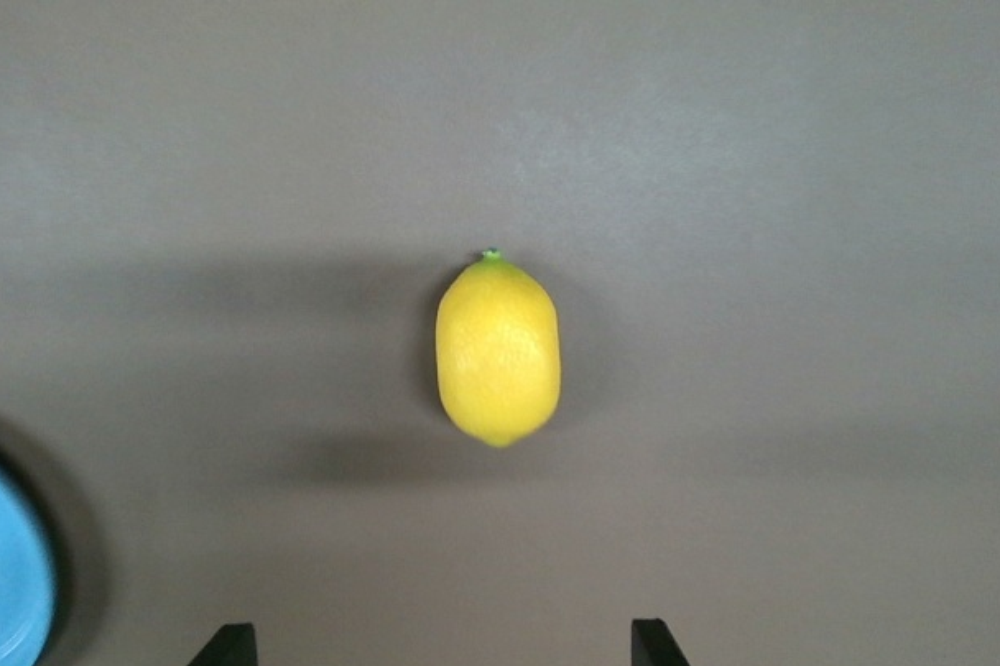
The blue plate at <7, 574> is out of line with the gripper, and to fix that it must be moved in the image to the right.
To reach the lemon, the blue plate at <7, 574> would have to move horizontally in the image, toward the right.
Vertical direction of the lemon from the blue plate at <7, 574> in the frame: up
